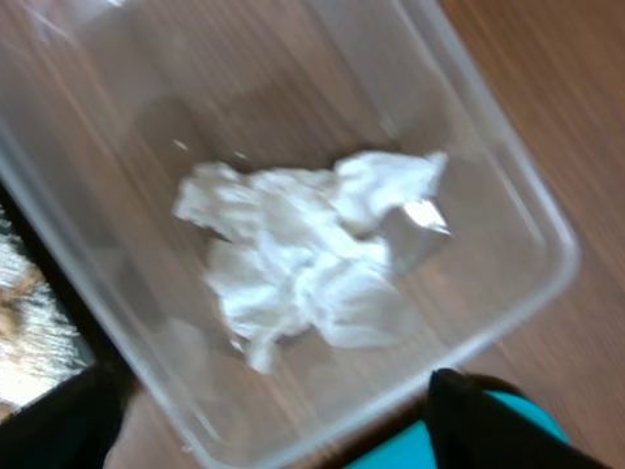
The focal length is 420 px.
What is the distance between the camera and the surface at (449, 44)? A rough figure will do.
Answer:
Approx. 27cm.
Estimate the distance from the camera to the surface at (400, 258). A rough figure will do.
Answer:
Approx. 28cm.
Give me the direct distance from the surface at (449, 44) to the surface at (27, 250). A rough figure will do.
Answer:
Approx. 30cm.
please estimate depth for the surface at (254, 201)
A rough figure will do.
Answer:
Approx. 26cm.
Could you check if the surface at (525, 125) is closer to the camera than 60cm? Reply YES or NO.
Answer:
YES.
